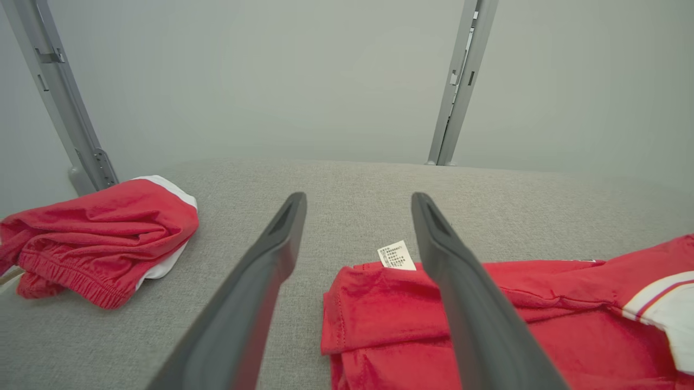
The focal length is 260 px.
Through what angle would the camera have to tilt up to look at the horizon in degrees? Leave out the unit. 35
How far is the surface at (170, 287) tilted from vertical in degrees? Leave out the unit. 90
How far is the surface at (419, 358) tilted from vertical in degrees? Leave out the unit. 83
